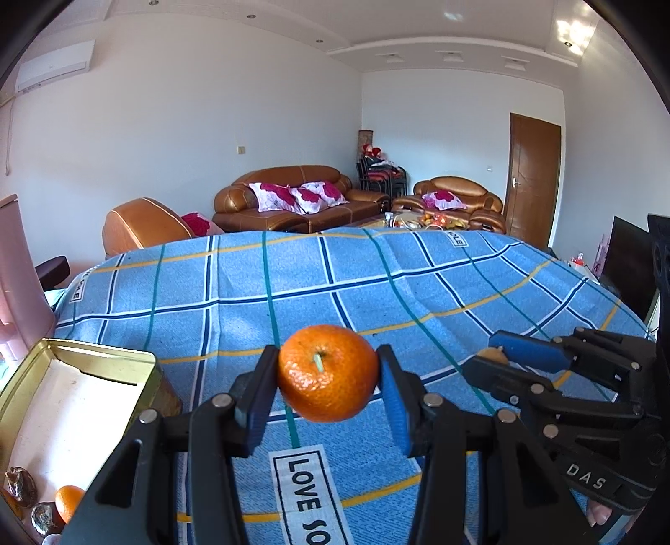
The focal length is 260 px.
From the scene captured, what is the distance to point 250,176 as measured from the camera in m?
2.493

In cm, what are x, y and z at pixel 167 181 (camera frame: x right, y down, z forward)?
(-150.8, -98.6, 192.0)

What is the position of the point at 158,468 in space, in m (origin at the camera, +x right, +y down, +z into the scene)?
(-0.047, 0.050, 0.046)

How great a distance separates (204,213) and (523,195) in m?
4.370

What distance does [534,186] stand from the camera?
2.736 m

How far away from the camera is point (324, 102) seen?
10.133 feet

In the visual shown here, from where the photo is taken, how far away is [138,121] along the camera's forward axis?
1.435 m

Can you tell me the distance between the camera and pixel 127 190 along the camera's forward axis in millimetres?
1626

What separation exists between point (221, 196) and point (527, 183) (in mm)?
4214

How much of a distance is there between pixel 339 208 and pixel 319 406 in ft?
9.220

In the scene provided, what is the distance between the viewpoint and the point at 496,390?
10.2 cm

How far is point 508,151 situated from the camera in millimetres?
2744

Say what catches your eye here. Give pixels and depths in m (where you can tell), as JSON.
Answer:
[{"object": "blue checked tablecloth", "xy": [335, 285], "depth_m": 0.316}, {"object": "orange mandarin", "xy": [328, 372], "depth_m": 0.094}, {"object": "open gold tin", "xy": [75, 402]}, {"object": "brown fruit", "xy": [494, 356]}]

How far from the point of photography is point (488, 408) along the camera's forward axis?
16.6 cm

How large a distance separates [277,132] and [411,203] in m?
1.916

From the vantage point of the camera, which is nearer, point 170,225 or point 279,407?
point 279,407

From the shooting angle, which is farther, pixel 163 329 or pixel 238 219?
pixel 238 219

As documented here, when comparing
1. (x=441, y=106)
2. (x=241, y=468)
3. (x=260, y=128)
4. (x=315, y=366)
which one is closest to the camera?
(x=315, y=366)
